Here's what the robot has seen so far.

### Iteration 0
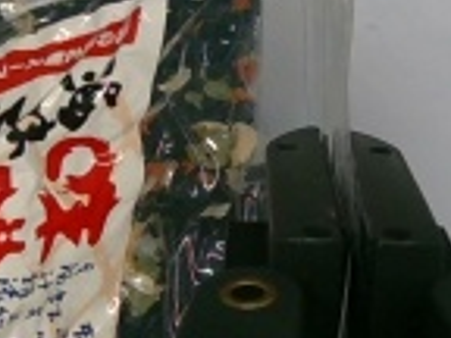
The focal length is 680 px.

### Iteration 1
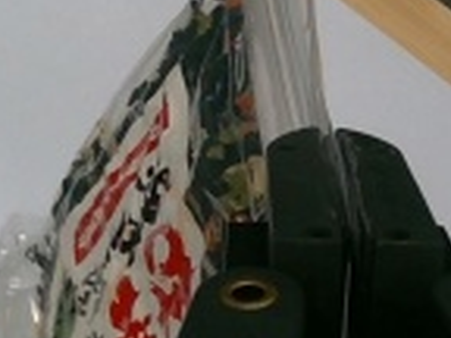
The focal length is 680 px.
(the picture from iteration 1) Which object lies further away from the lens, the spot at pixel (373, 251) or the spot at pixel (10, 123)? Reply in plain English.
Ranking the spot at pixel (373, 251) and the spot at pixel (10, 123) by depth, the farther comes out as the spot at pixel (10, 123).
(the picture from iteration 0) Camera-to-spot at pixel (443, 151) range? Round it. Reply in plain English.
The distance from the camera to the spot at pixel (443, 151) comes out to 23 cm.
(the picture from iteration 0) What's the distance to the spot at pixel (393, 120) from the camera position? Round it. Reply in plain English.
Measured from the camera, the spot at pixel (393, 120) is 24 cm away.
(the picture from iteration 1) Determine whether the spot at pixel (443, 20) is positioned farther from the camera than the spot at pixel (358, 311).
Yes.
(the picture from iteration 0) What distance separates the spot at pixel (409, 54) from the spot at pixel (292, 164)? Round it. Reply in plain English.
The distance of the spot at pixel (409, 54) from the spot at pixel (292, 164) is about 17 cm.
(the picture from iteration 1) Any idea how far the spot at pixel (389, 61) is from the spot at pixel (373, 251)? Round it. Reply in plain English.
The distance from the spot at pixel (389, 61) to the spot at pixel (373, 251) is 39 cm.
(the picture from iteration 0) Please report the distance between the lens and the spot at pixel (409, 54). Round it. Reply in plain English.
Measured from the camera, the spot at pixel (409, 54) is 25 cm away.
